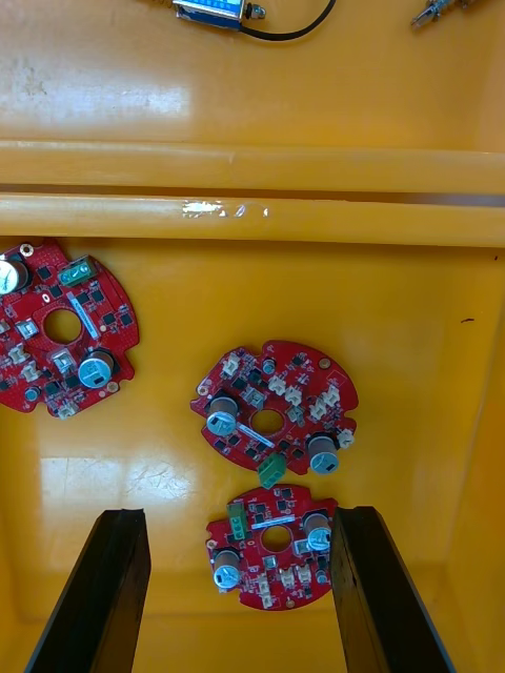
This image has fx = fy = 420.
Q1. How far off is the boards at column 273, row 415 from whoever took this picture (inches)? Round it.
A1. 10 inches.

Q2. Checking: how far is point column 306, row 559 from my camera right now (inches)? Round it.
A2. 11 inches.

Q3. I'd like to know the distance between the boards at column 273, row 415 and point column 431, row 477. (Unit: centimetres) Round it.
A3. 12 centimetres.

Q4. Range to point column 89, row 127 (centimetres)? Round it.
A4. 20 centimetres.

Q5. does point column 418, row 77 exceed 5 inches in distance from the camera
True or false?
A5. True.

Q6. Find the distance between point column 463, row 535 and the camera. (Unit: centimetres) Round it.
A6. 27 centimetres.

